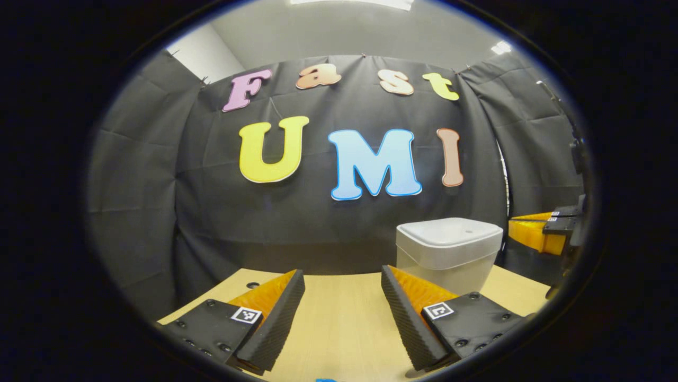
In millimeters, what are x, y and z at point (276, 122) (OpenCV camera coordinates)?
(-284, -396, 673)

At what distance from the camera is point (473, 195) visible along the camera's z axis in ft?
2.163

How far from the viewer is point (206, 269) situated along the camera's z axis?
0.664 m

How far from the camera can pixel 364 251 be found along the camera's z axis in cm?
68.8

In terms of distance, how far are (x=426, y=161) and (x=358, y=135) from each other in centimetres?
33.2

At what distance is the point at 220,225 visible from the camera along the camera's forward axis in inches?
26.06

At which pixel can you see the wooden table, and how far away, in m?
(344, 323), 0.358 m

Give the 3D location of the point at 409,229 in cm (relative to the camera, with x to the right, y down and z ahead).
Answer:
(16.5, 8.4, 36.1)

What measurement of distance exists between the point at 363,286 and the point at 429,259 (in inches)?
16.96

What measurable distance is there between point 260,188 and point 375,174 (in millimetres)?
486

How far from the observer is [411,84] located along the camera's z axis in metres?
0.676

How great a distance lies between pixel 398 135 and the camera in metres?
0.674

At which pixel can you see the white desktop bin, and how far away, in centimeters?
(449, 249), 23.0 centimeters

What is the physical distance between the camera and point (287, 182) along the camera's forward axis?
67.2 centimetres

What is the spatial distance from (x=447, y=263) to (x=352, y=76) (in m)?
0.980

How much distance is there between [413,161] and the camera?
66.7 cm
